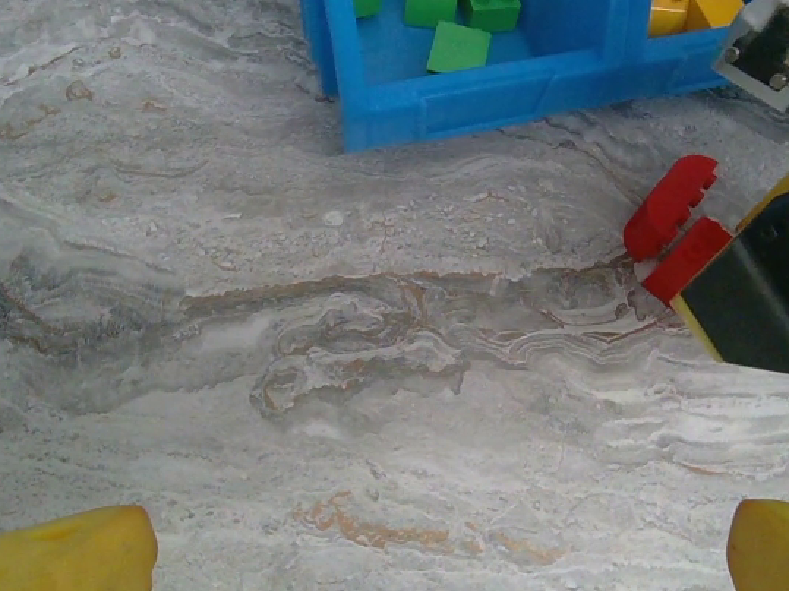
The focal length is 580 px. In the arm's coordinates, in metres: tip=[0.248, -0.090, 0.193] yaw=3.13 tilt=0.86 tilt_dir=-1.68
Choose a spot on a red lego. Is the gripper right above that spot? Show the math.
Red lego: pixel (655, 224)
Going straight down, the gripper lands at: (394, 556)
Error right in the picture ≈ 0.130 m
Error up in the picture ≈ 0.161 m
Picture right, in the arm's axes = (cos(yaw), sin(yaw)) = (cos(3.13), sin(3.13)) = (-1.000, 0.012)
Picture up, in the arm's axes = (-sin(yaw), cos(yaw)) = (-0.012, -1.000)
Move = error right × picture right + error up × picture up = 0.130 × (-1.000, 0.012) + 0.161 × (-0.012, -1.000) = (-0.132, -0.159) m
New position = tip + move = (0.248, -0.090) + (-0.132, -0.159) = (0.116, -0.249) m
Distance to move = √((-0.132)² + (-0.159)²) = 0.207 m
Lined up (within 0.02 m)? 0.207 ≥ 0.02, so no
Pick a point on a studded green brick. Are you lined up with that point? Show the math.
Studded green brick: pixel (428, 0)
Going straight down, the gripper lands at: (394, 556)
Error right in the picture ≈ 0.010 m
Error up in the picture ≈ 0.314 m
Picture right, in the arm's axes = (cos(yaw), sin(yaw)) = (cos(3.13), sin(3.13)) = (-1.000, 0.012)
Picture up, in the arm's axes = (-sin(yaw), cos(yaw)) = (-0.012, -1.000)
Move = error right × picture right + error up × picture up = 0.010 × (-1.000, 0.012) + 0.314 × (-0.012, -1.000) = (-0.014, -0.314) m
New position = tip + move = (0.248, -0.090) + (-0.014, -0.314) = (0.234, -0.404) m
Distance to move = √((-0.014)² + (-0.314)²) = 0.314 m
Lined up (within 0.02 m)? 0.314 ≥ 0.02, so no
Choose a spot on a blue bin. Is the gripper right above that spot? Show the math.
Blue bin: pixel (580, 51)
Going straight down, the gripper lands at: (394, 556)
Error right in the picture ≈ 0.088 m
Error up in the picture ≈ 0.244 m
Picture right, in the arm's axes = (cos(yaw), sin(yaw)) = (cos(3.13), sin(3.13)) = (-1.000, 0.012)
Picture up, in the arm's axes = (-sin(yaw), cos(yaw)) = (-0.012, -1.000)
Move = error right × picture right + error up × picture up = 0.088 × (-1.000, 0.012) + 0.244 × (-0.012, -1.000) = (-0.091, -0.243) m
New position = tip + move = (0.248, -0.090) + (-0.091, -0.243) = (0.157, -0.333) m
Distance to move = √((-0.091)² + (-0.243)²) = 0.259 m
Lined up (within 0.02 m)? 0.259 ≥ 0.02, so no
